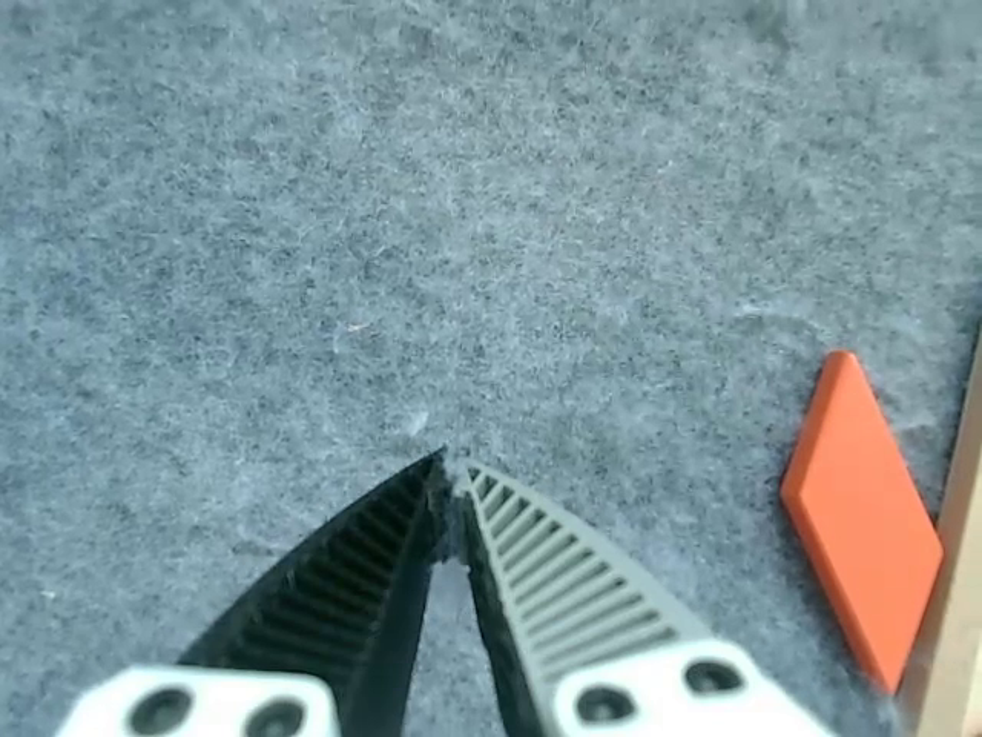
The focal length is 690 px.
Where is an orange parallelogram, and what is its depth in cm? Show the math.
Location: (861, 521)
Opposite edges: (806, 548), (918, 497)
Size in the image = √((918 − 806)² + (548 − 497)²) = 123 px
Actual size ≈ 2.6 cm
Depth = focal length × actual size / size in the image = 690 × 2.6 / 123 = 14.6 cm
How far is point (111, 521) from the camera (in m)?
0.155
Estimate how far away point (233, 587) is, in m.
0.154
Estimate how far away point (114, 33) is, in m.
0.157
